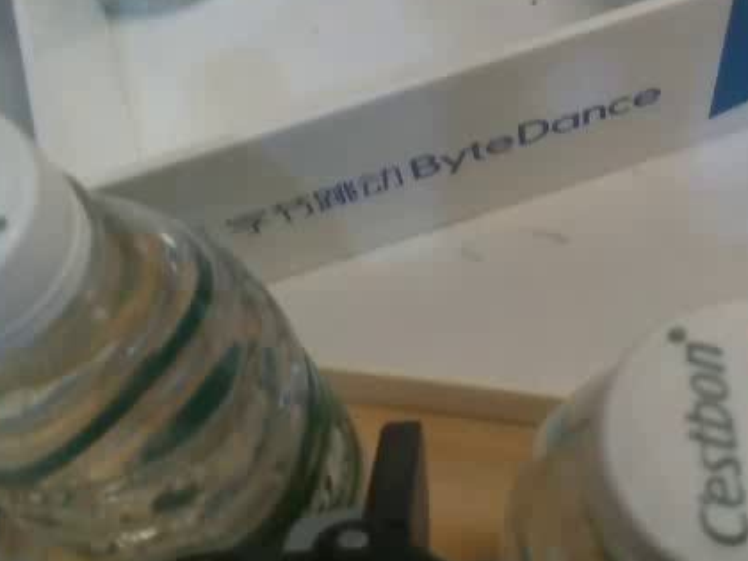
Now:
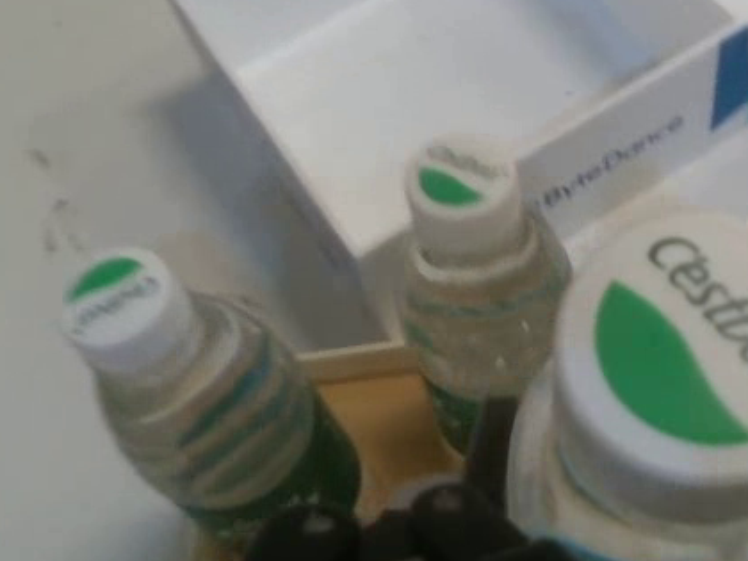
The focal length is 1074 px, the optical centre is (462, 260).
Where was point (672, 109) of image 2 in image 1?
[643, 74]
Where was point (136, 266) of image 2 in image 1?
out of view
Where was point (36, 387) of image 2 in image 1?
out of view
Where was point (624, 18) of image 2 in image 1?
out of view
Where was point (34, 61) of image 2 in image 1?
out of view
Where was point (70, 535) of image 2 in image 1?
out of view
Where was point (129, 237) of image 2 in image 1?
out of view
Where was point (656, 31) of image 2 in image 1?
out of view
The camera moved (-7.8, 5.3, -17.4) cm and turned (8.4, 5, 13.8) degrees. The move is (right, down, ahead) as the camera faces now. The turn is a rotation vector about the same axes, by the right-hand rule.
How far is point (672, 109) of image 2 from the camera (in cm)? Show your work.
In image 1: (643, 74)
Lens distortion: small
Without the rotation = (643, 74) rotated by (-8.4, -5, -13.8) degrees = (517, 207)
Parallax in x = 517 - 672 = -155 px
Pixels from centre = 517 - 462 = 55 px
Depth = (focal length × move right - pixels from centre × move ahead) / parallax = (1074 × (-7.8) - 55 × (-17.4)) / (-155) = (-8377.2 - (-957)) / (-155) = -7420.2 / (-155) = 47.9 cm
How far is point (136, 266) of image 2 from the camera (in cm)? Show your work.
In image 1: out of view, so can't triangulate
Estimated depth ≈ 30.6 cm
